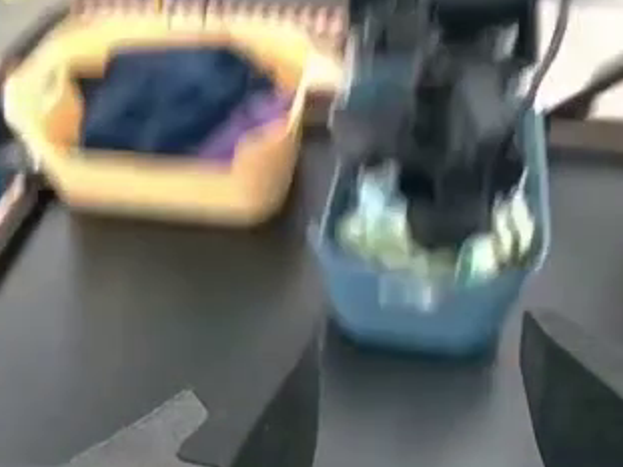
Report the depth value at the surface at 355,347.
0.561 m.
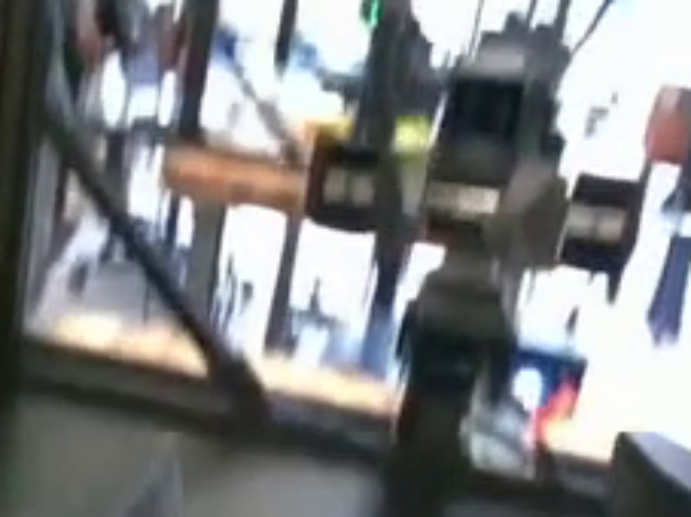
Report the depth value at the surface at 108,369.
0.852 m.
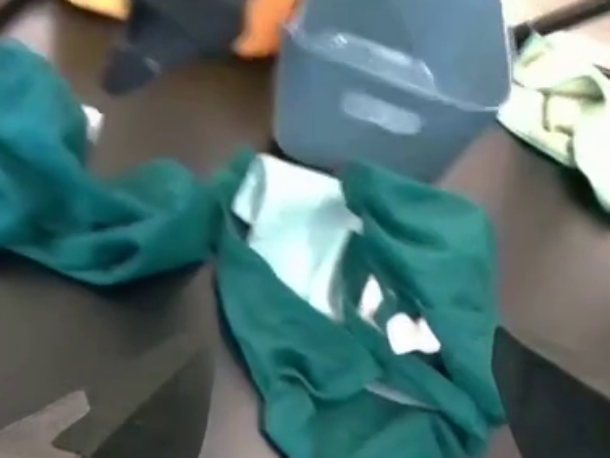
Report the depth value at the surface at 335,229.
0.385 m.
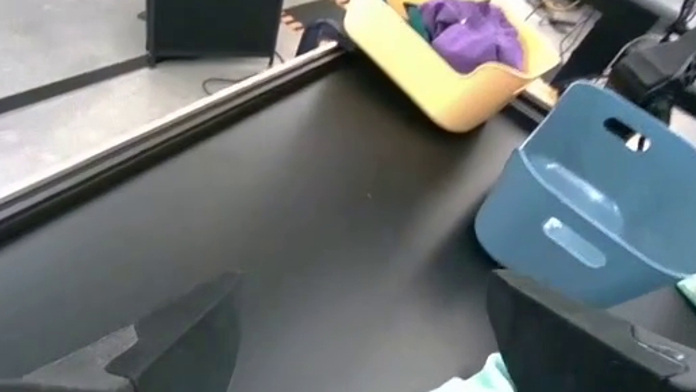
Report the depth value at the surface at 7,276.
0.304 m.
